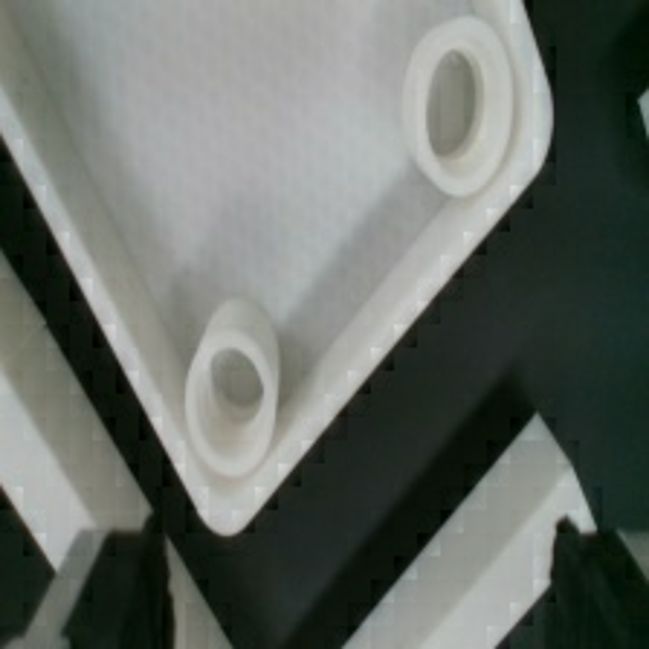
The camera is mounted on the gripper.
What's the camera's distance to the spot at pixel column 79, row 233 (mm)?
161
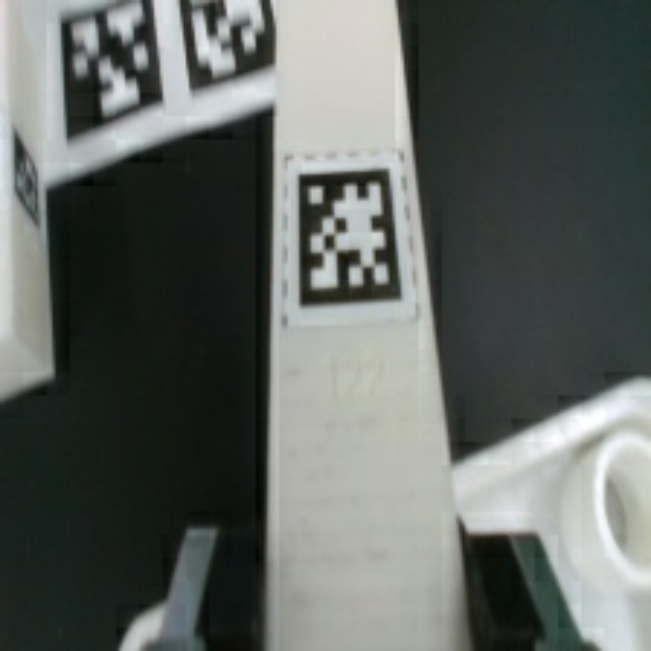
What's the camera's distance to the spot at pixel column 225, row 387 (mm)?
204
